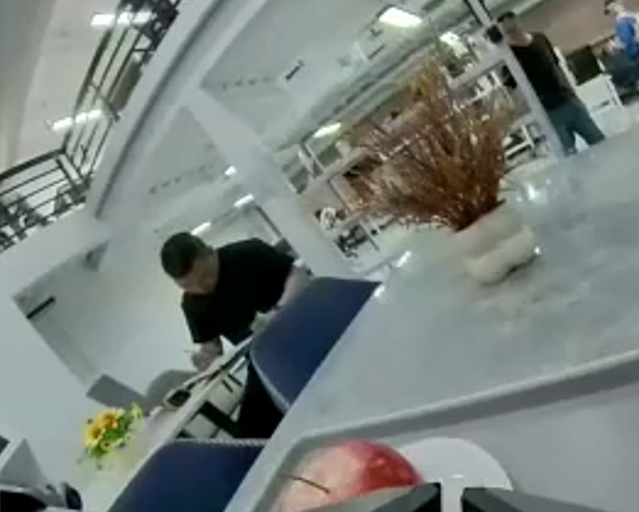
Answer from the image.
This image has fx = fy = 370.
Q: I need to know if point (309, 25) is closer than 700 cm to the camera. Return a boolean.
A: True
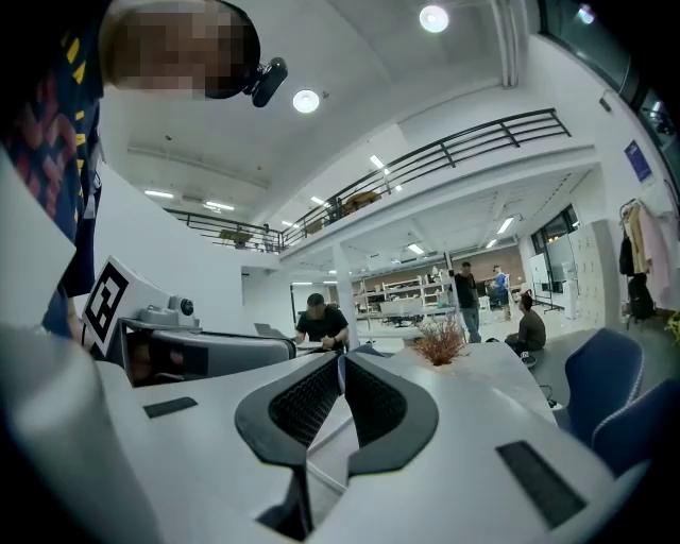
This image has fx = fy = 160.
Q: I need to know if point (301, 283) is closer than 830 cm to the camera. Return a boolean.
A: True
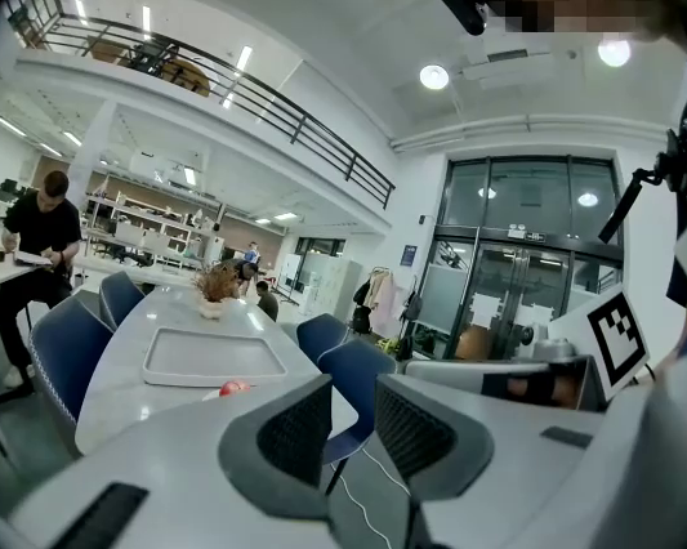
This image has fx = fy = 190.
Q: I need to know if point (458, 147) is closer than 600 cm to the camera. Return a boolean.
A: True
